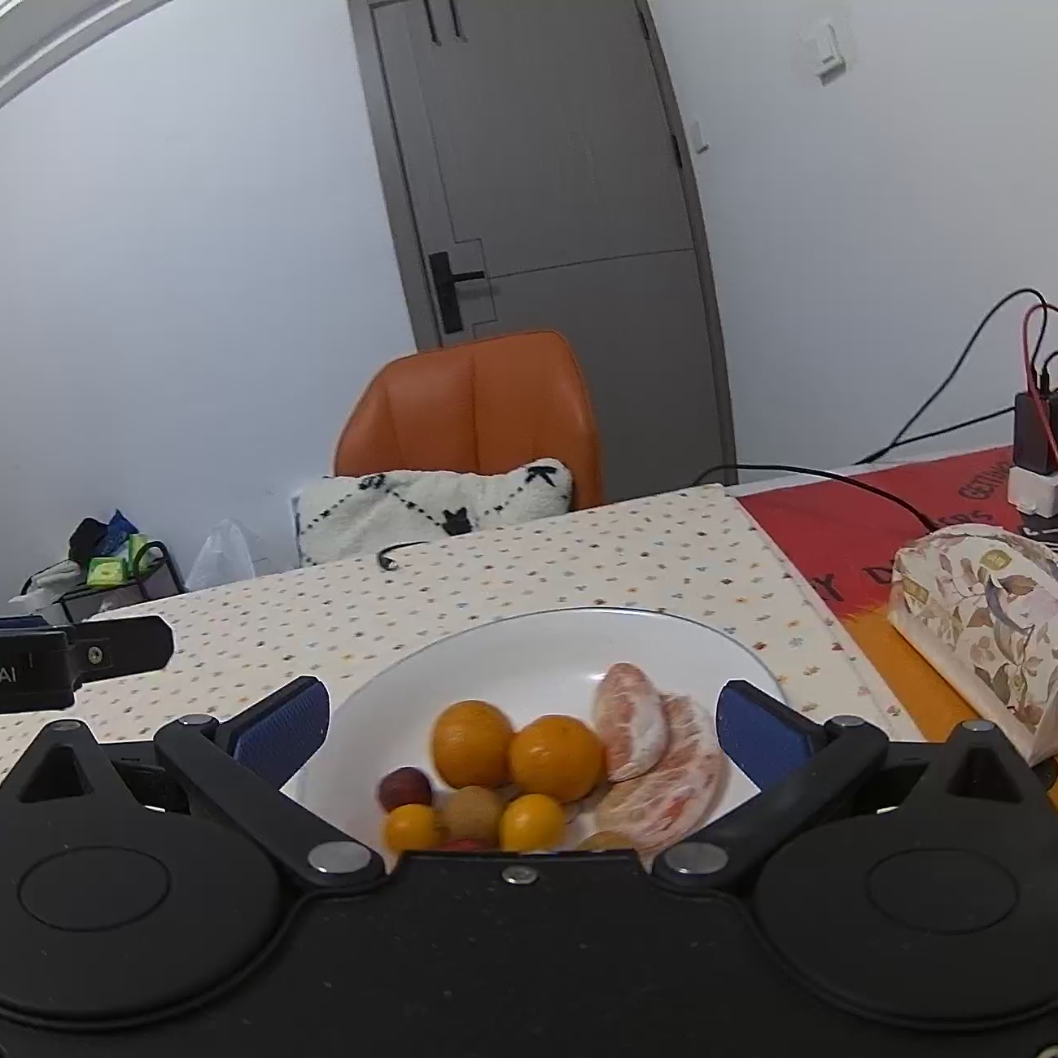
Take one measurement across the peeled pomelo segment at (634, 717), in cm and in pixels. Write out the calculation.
Physical span ≈ 3.0 cm
Edges: (594, 729), (662, 710)
Apparent span = sqrt((662 - 594)^2 + (729 - 710)^2) = 71 px
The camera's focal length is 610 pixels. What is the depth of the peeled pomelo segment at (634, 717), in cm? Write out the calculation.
Distance from the camera = focal length * physical span / apparent span = 610 * 3.0 / 71 = 25.8 cm
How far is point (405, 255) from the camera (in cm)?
157.5
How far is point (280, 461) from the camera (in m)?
1.779
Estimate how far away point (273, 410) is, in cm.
172.2
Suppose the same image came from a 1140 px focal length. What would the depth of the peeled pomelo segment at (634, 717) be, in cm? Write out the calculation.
Distance from the camera = focal length * physical span / apparent span = 1140 * 3.0 / 71 = 48.2 cm
